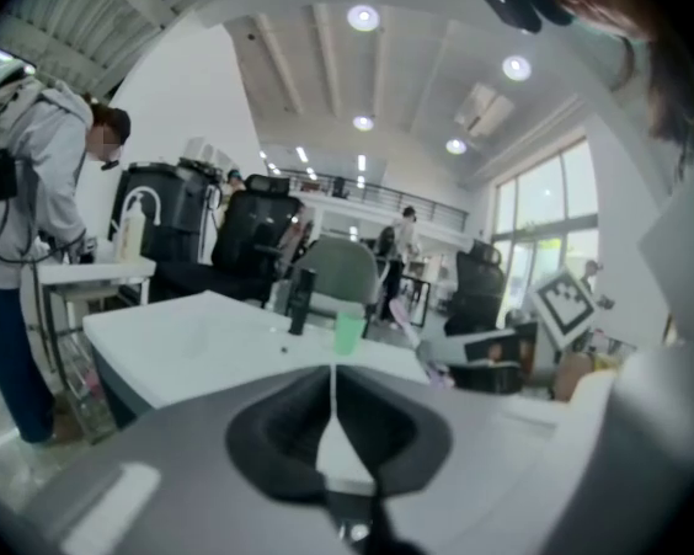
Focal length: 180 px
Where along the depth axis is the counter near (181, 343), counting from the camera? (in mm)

266

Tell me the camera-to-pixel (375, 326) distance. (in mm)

2333

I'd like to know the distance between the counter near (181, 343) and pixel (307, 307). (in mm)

295

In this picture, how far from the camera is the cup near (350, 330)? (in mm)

420

